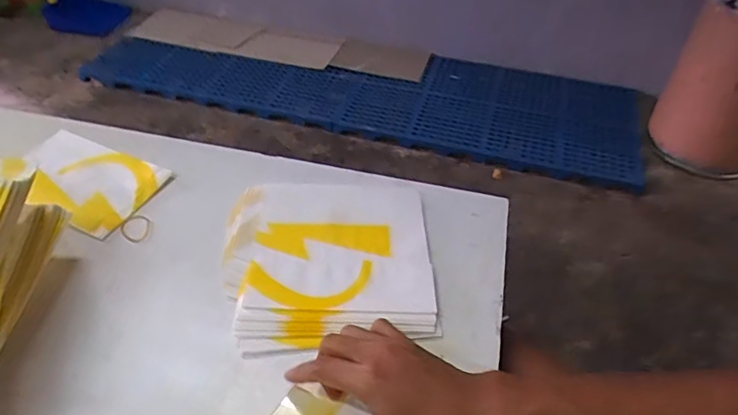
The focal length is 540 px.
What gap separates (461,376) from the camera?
1.266 feet

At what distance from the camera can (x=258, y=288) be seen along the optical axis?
49.2cm

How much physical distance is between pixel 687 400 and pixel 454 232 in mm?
268

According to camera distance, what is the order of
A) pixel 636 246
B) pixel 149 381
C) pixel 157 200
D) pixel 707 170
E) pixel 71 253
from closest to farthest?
pixel 149 381 → pixel 71 253 → pixel 157 200 → pixel 636 246 → pixel 707 170

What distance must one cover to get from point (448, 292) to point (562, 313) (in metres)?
0.98

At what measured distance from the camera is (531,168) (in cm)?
195.9

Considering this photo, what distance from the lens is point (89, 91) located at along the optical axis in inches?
98.56

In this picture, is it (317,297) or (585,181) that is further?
(585,181)

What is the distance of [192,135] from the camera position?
2215 millimetres

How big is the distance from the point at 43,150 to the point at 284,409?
1.512 feet

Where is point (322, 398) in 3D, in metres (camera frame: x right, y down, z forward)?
(-0.037, 0.153, 0.431)

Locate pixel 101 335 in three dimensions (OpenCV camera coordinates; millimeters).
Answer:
(-235, 113, 472)

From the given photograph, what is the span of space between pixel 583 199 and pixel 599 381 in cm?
153.6

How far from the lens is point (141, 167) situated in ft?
2.12

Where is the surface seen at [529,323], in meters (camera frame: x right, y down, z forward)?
(0.402, 0.292, 1.346)

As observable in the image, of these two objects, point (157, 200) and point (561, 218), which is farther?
point (561, 218)

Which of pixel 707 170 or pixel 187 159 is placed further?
pixel 707 170

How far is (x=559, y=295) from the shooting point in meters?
1.43

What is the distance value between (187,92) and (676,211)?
2028mm

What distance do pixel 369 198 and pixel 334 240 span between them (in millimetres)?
73

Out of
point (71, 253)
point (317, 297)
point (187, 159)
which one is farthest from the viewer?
point (187, 159)

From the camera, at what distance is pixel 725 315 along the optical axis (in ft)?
4.58

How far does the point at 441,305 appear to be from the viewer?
19.40 inches
